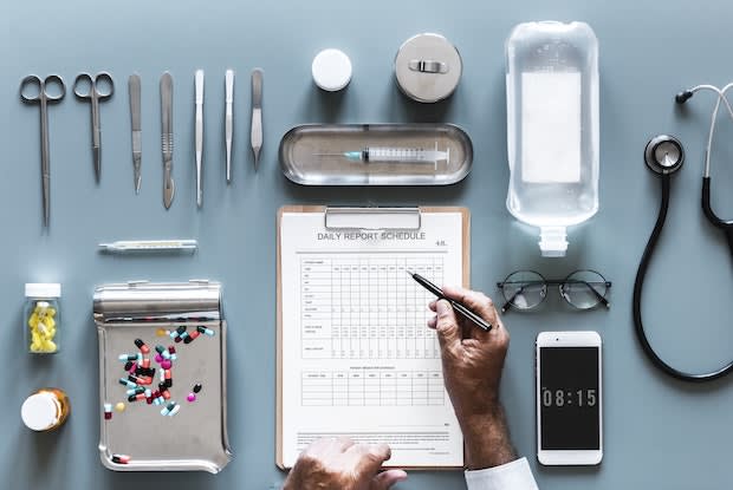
* **straight-line distance the metal sterilization tray at (356, 141) to the clear iv fluid bag at (551, 128):** 0.22 meters
* **the clear iv fluid bag observed depth:** 1.23 meters
* **camera range to the metal sterilization tray at (356, 141):** 1.26 meters
* **lens-to-stethoscope distance:** 1.26 meters
* **distance from the printed form paper at (368, 338) to the stethoscope at (663, 168):** 0.39 meters
* **camera range to the clipboard:** 1.26 meters
